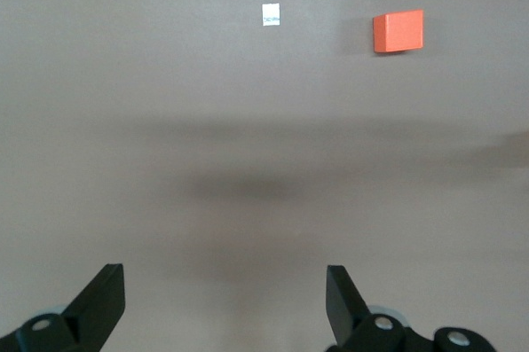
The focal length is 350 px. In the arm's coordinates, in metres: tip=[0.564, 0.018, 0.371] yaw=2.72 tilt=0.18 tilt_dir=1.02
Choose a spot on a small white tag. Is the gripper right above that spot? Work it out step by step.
Small white tag: pixel (271, 13)
Going straight down, the gripper lands at: (246, 119)
Error right in the image: about 0.039 m
Error up in the image: about 0.151 m
Image right, in the arm's axes = (cos(yaw), sin(yaw)) = (cos(2.72), sin(2.72)) = (-0.912, 0.409)
Image up, in the arm's axes = (-sin(yaw), cos(yaw)) = (-0.409, -0.912)
Move = error right * image right + error up * image up = 0.039 * (-0.912, 0.409) + 0.151 * (-0.409, -0.912) = (-0.097, -0.122) m
New position = tip + move = (0.564, 0.018) + (-0.097, -0.122) = (0.467, -0.104) m
Length of the move = sqrt((-0.097)^2 + (-0.122)^2) = 0.156 m
Lined up (within 0.02 m)? 0.156 >= 0.02, so no
